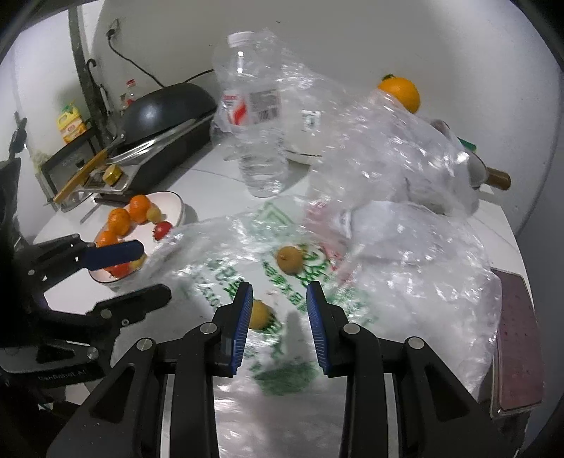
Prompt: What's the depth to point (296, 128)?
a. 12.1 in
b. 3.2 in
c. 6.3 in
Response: a

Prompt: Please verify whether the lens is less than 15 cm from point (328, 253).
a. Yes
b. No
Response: b

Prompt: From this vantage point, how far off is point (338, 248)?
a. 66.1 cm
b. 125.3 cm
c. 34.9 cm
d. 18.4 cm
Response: d

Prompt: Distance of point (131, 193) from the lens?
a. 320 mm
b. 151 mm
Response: a

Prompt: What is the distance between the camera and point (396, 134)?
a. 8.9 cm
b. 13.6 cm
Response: b

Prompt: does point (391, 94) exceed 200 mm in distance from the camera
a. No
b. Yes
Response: b

